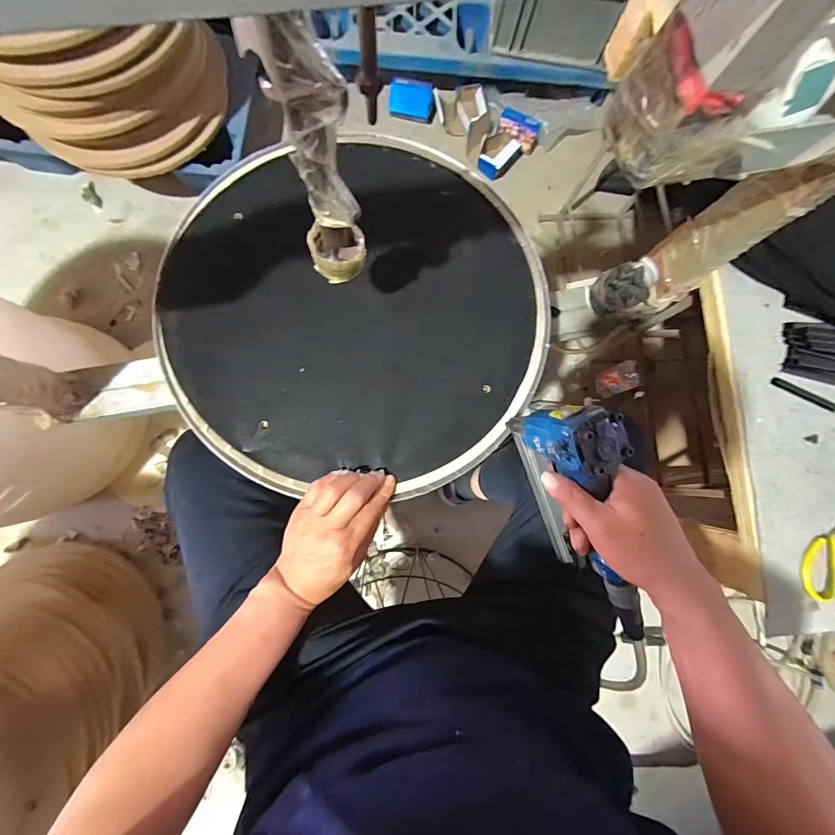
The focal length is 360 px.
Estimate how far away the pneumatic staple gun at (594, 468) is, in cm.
37.1
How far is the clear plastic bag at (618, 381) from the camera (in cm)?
92.2
